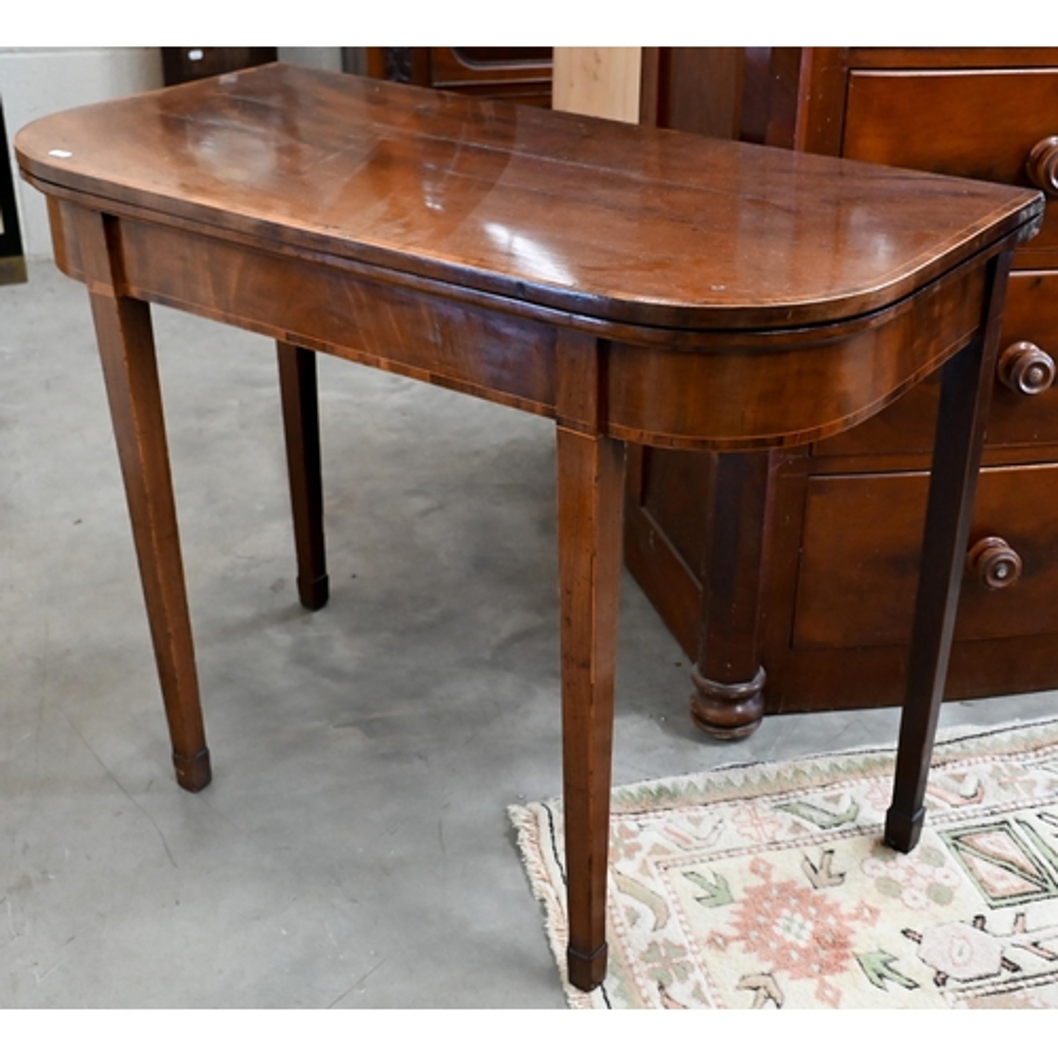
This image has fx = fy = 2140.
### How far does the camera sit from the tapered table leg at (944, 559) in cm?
Maybe 247 cm.

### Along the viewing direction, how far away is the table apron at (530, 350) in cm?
Close to 211 cm.

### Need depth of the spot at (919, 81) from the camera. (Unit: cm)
250 cm, roughly.

